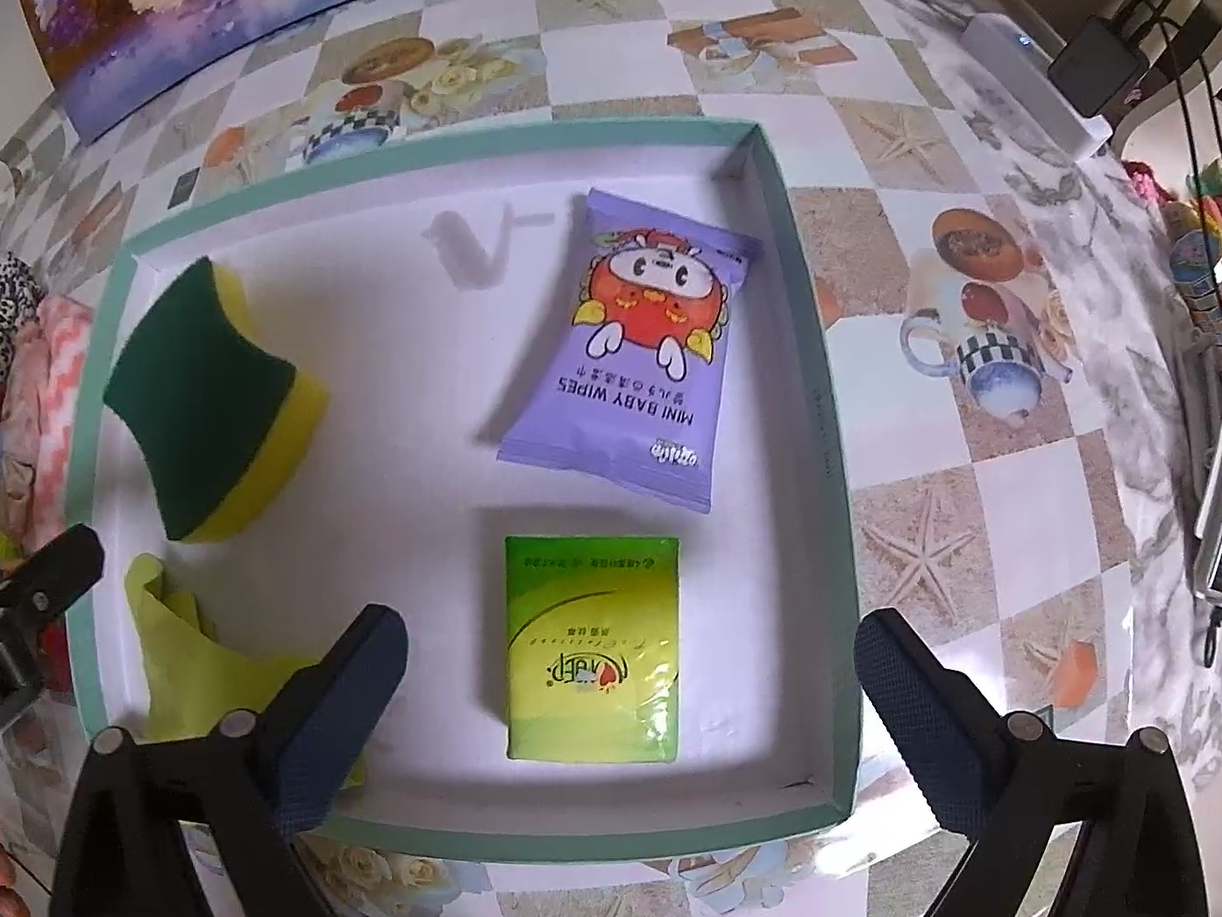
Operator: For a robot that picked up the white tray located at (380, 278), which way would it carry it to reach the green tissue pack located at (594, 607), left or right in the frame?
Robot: right
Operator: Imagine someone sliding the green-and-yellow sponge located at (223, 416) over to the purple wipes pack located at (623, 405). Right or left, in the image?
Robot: right
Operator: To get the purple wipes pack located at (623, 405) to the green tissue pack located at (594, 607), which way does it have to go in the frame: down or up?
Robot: down
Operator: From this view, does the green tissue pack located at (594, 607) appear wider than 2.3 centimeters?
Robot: yes
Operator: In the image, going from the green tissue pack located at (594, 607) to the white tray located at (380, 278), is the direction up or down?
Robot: up
